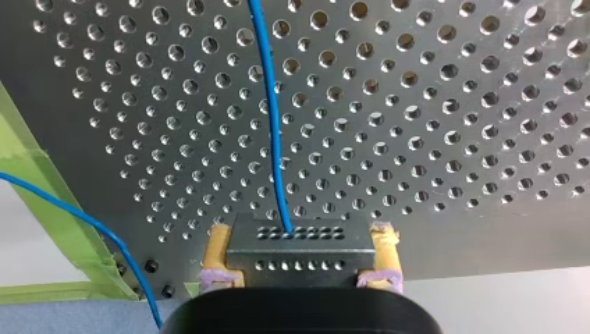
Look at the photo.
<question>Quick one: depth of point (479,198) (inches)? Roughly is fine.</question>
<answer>10 inches.</answer>
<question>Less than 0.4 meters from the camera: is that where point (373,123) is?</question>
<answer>Yes.</answer>
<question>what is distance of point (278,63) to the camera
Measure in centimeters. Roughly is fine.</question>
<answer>23 centimeters.</answer>
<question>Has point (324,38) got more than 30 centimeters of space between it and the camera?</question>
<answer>No.</answer>
